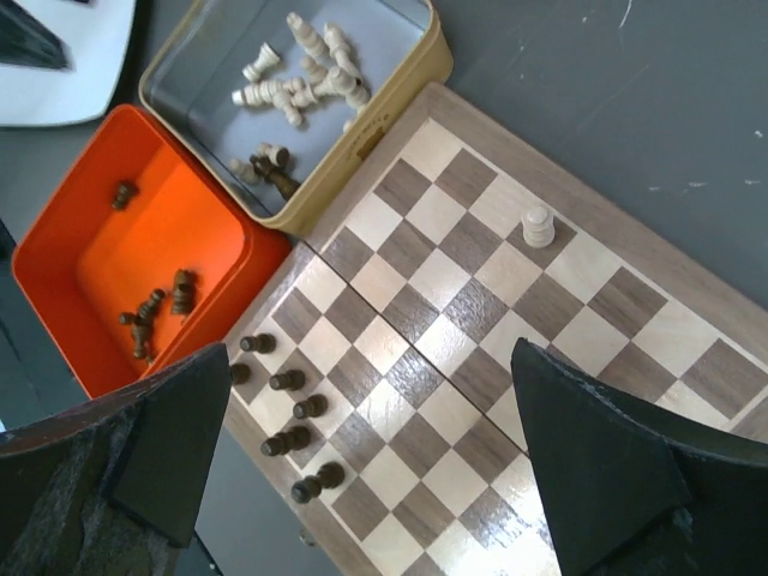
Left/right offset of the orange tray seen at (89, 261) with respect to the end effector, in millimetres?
Left by 278 mm
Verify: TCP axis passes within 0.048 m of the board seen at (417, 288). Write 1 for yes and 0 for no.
0
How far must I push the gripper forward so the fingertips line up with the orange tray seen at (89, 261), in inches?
9.1 in
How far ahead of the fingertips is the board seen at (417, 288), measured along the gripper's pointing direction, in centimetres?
11.9 cm
